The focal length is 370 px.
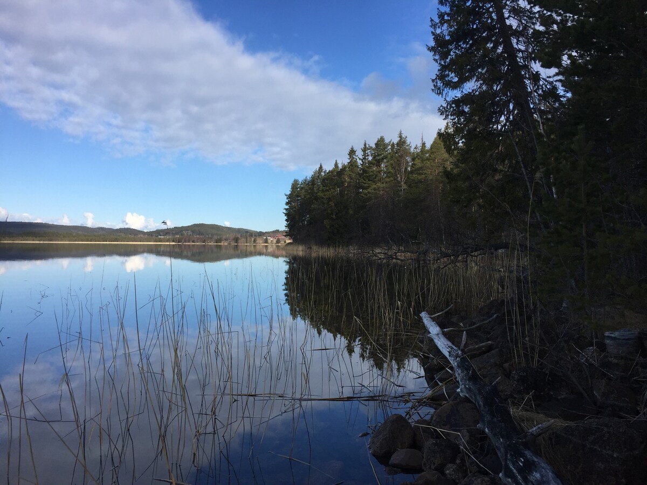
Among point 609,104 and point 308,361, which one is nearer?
point 609,104

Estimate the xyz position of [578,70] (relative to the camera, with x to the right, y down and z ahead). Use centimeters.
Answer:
(291, -196, 421)

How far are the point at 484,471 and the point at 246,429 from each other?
7.03 feet

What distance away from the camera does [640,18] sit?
11.8ft

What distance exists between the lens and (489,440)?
2912 millimetres

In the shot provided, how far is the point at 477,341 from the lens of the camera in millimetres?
5340

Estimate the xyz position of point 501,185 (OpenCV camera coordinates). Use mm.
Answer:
(4378, -1402, 9094)

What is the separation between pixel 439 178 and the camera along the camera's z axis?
27859 millimetres

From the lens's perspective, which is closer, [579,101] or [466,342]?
[579,101]

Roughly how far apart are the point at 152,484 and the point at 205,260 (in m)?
24.1

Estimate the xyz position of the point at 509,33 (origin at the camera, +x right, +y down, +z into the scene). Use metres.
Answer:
(4.39, -4.95, 8.72)

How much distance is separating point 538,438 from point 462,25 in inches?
383

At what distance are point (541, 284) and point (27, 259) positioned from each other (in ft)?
87.8

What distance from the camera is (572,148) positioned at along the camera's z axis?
11.1ft

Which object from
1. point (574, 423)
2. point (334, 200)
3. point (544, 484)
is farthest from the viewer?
point (334, 200)

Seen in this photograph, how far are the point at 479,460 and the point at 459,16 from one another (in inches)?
397

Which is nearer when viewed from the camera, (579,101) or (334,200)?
(579,101)

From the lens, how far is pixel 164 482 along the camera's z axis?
2816 mm

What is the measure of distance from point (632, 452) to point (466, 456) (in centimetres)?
106

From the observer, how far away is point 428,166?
3128 cm

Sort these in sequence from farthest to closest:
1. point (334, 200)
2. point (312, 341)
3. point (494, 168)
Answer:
point (334, 200) > point (494, 168) > point (312, 341)

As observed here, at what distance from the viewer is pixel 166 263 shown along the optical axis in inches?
860

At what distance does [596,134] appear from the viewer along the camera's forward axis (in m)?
4.23
